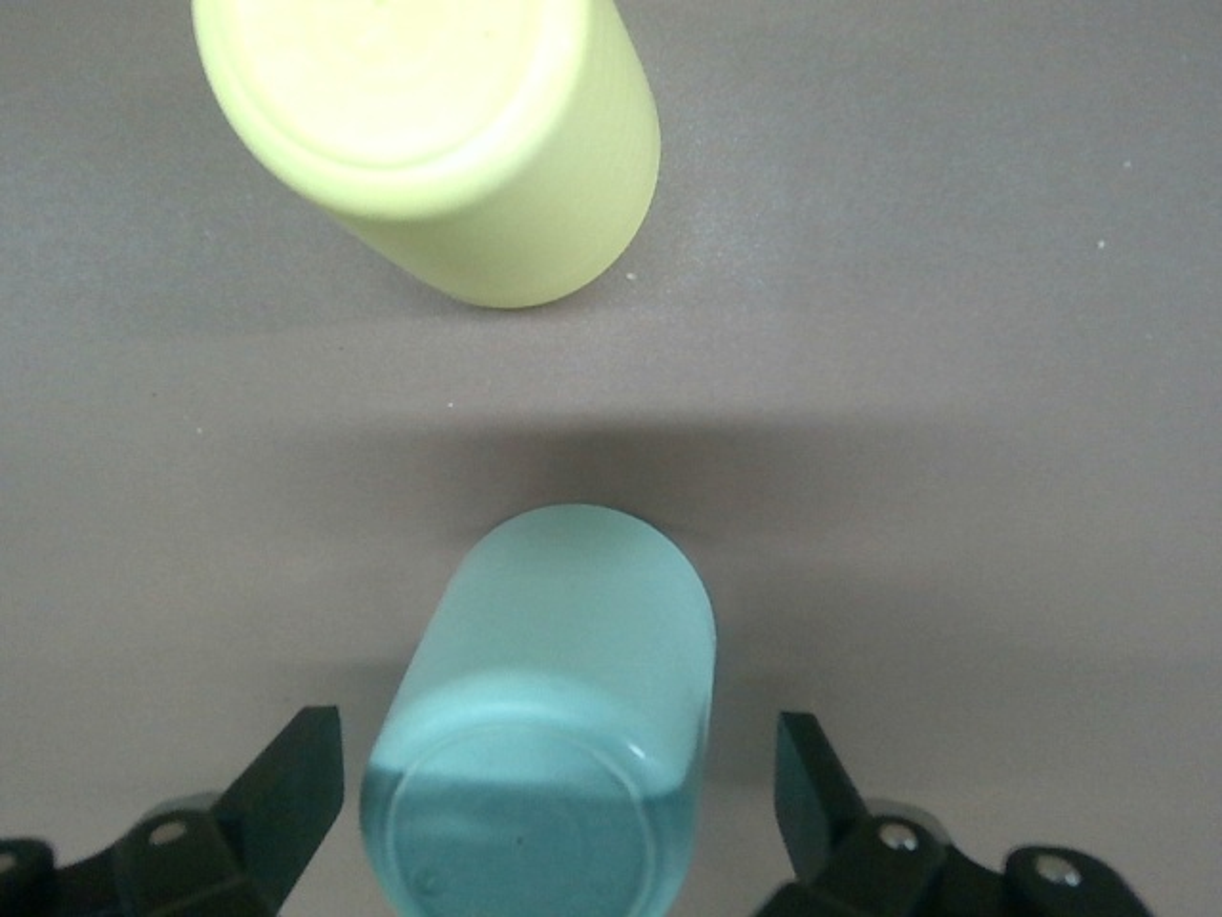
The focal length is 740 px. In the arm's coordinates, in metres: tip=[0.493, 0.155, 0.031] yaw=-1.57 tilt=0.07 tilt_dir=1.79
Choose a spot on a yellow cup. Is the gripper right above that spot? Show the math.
Yellow cup: at (478, 134)
Spot straight below the gripper: (567, 730)
Offset right in the picture ≈ -0.005 m
Offset up in the picture ≈ 0.112 m
Picture right, in the arm's axes = (cos(yaw), sin(yaw)) = (cos(-1.57), sin(-1.57)) = (0.001, -1.000)
Picture up, in the arm's axes = (-sin(yaw), cos(yaw)) = (1.000, 0.001)
Move = offset right * picture right + offset up * picture up = -0.005 * (0.001, -1.000) + 0.112 * (1.000, 0.001) = (0.112, 0.005) m
Goal = tip + move = (0.493, 0.155) + (0.112, 0.005) = (0.605, 0.160) m
Distance to move = sqrt(0.112^2 + 0.005^2) = 0.112 m
Lined up (within 0.02 m)? 0.112 >= 0.02, so no
